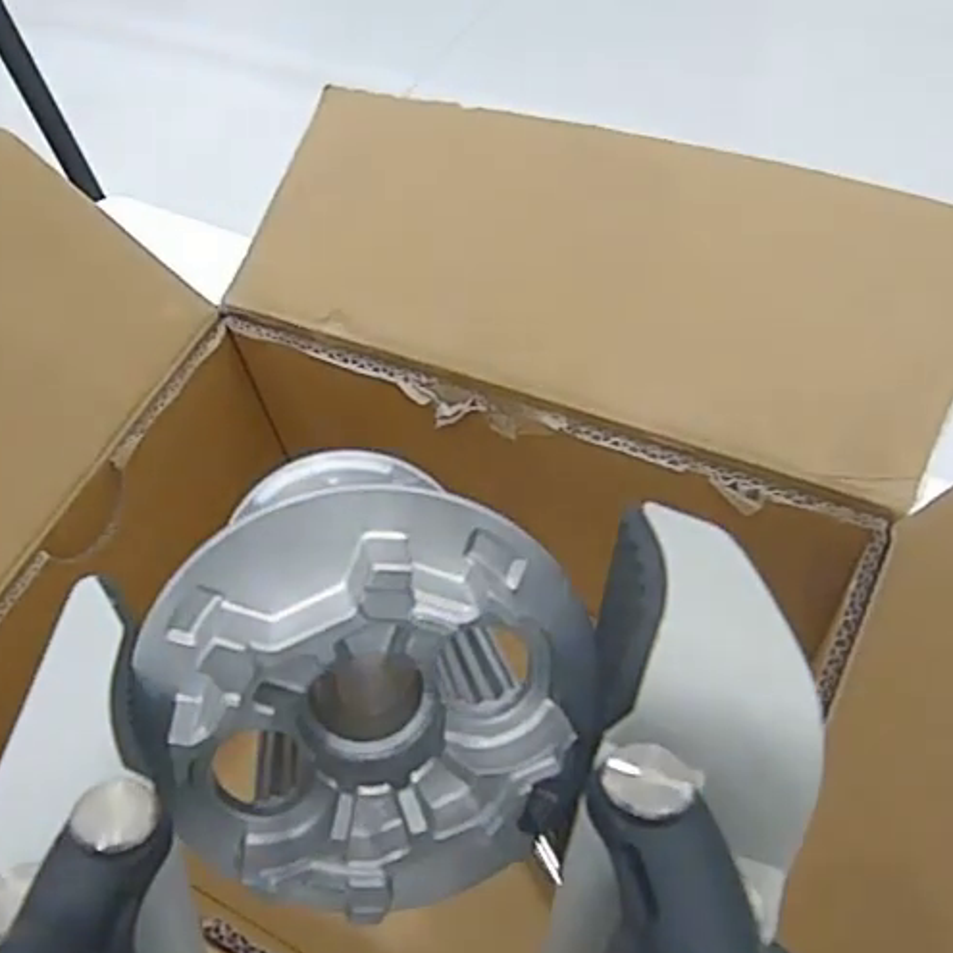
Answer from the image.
Which is at less depth: the ribbed hub or the box?

the ribbed hub

Can the hand, opened 20mm, get around the ribbed hub? Yes or no?

no

